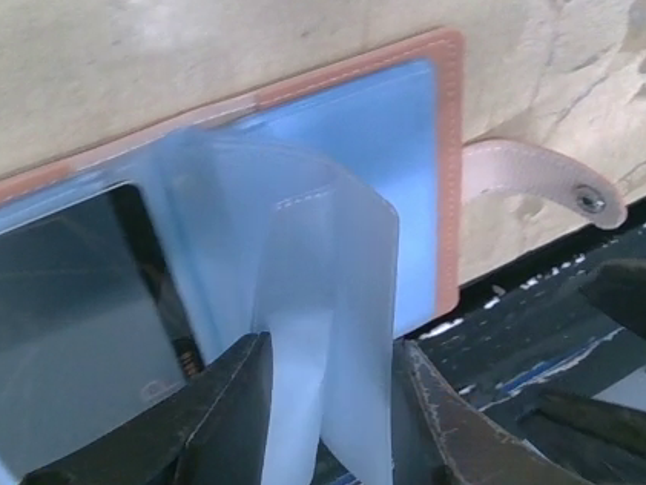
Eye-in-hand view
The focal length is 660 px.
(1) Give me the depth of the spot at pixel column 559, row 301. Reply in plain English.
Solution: In this image, the depth of the spot at pixel column 559, row 301 is roughly 274 millimeters.
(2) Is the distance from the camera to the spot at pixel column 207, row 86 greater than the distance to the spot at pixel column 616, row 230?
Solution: nope
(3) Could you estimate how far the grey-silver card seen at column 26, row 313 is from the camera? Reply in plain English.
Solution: The grey-silver card seen at column 26, row 313 appears at a camera distance of 148 millimeters.
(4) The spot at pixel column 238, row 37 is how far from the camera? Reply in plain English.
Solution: The distance between the lens and the spot at pixel column 238, row 37 is 144 millimeters.
